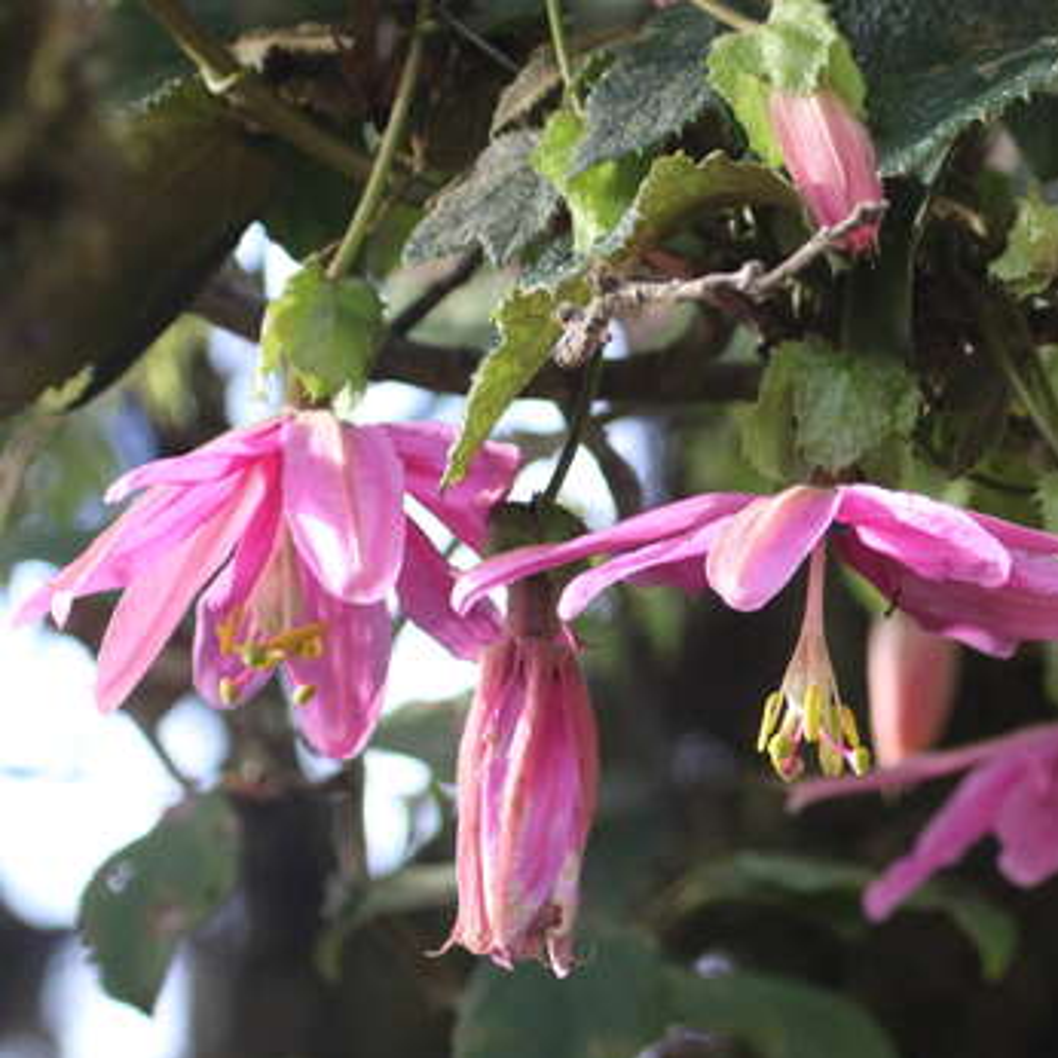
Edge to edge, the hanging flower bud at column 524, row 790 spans 1.9 cm.
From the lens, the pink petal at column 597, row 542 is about 51.6 cm away.
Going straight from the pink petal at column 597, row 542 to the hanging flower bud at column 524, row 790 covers 3.7 cm.
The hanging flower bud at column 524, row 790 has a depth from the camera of 52.0 cm.
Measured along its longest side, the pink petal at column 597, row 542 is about 4.3 cm.
